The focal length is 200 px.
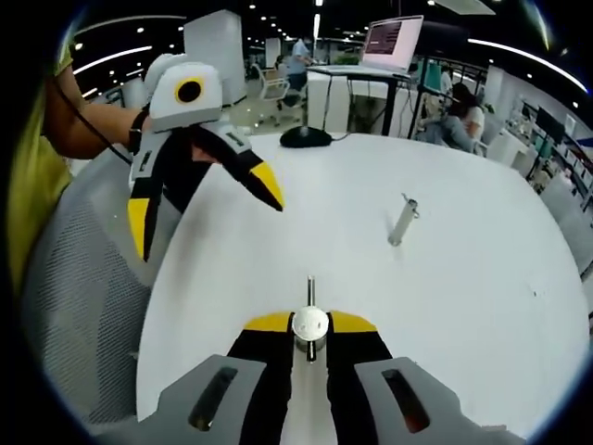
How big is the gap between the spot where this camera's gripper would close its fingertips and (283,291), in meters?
0.067

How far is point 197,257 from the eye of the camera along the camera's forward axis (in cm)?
21.2

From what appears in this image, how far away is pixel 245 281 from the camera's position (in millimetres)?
194

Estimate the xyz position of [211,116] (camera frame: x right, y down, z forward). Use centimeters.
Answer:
(-9.6, -11.3, 16.2)

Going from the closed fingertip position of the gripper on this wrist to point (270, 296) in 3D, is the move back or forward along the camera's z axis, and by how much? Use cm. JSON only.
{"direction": "forward", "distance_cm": 5.8}

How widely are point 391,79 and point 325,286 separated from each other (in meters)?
0.582

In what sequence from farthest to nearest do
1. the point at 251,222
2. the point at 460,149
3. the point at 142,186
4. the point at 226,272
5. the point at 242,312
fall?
the point at 460,149 → the point at 251,222 → the point at 226,272 → the point at 242,312 → the point at 142,186

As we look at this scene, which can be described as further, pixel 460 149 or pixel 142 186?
pixel 460 149

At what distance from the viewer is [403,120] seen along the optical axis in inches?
61.44

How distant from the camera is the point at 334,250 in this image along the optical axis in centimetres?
22.0

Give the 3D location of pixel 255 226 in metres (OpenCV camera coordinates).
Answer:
(-0.063, 0.000, 0.245)

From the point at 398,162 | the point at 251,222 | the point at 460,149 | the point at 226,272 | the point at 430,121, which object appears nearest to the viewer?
the point at 226,272

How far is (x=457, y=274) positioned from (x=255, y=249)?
25.4 cm

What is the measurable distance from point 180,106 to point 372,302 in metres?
0.265

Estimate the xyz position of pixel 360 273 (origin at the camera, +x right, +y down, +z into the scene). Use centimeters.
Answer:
(5.9, 4.9, 20.1)

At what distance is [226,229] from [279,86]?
268.3 cm

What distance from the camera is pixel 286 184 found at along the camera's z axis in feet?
0.992

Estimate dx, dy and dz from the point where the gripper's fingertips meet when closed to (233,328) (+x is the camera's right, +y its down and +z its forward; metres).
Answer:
(-0.071, 0.034, 0.034)

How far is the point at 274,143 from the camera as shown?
0.412 meters

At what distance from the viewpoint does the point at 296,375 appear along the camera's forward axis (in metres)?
0.133

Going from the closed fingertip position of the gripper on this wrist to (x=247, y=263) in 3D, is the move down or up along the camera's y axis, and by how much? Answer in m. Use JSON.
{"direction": "up", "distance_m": 0.021}

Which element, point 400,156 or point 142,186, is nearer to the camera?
point 142,186

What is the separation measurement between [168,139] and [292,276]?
7.44 inches

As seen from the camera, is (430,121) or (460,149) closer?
(460,149)

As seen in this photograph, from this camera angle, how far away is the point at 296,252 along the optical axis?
0.716ft

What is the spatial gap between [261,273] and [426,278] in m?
0.187

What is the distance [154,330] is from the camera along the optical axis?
14.4 centimetres
